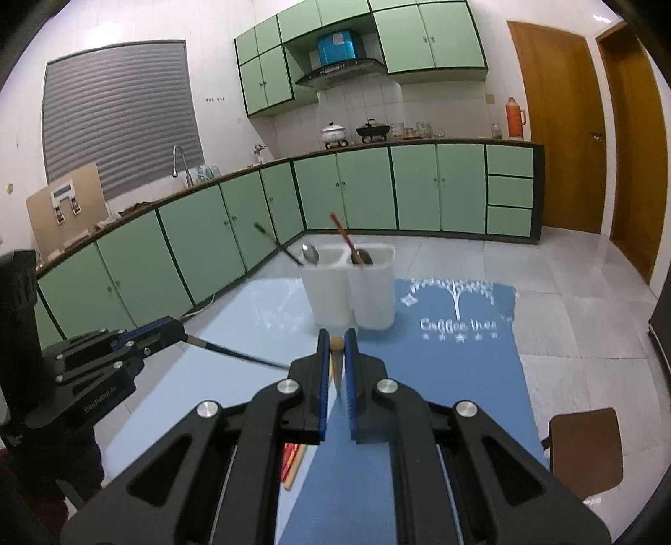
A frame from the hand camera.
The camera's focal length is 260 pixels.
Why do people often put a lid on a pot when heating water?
A lid keeps heat in, so the water boils sooner.
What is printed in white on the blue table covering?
A tree, stars and the words "Coffee tree"
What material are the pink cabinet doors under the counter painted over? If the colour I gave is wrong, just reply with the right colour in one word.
Green
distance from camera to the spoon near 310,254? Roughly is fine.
Around 0.4 meters
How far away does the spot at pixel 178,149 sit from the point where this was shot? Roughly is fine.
Around 1.6 meters
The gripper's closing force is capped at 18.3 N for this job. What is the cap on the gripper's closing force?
The closing force is capped at 18.3 N.
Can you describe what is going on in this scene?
A black gripper is holding a slim, pointed wooden item above a table with a blue covering, and another robot arm reaches in from the left. White containers holding spoons and other utensils stand on the table. Behind it is a kitchen with green cabinets, a long counter and brown doors.
